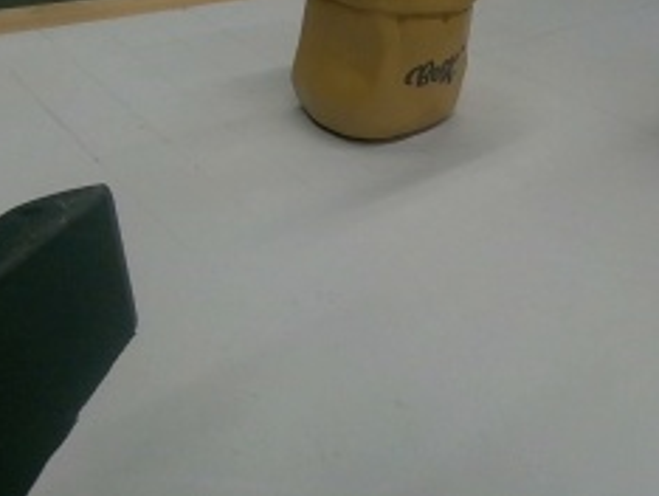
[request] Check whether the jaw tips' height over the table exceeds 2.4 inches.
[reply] yes
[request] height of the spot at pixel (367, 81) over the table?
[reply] 1.2 inches
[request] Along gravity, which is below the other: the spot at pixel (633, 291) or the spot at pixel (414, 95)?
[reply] the spot at pixel (633, 291)
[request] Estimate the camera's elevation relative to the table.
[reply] 5.5 inches
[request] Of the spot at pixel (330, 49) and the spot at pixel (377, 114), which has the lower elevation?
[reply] the spot at pixel (377, 114)
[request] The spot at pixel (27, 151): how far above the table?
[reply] 0.0 inches
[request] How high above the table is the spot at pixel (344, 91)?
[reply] 1.0 inches
